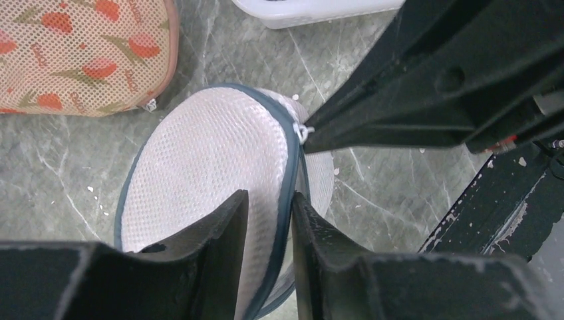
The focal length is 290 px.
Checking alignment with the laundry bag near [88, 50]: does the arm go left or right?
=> Left.
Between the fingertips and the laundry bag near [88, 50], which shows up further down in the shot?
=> The fingertips.
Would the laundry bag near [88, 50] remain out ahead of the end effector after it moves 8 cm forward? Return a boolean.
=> True
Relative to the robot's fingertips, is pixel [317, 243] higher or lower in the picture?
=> Lower.
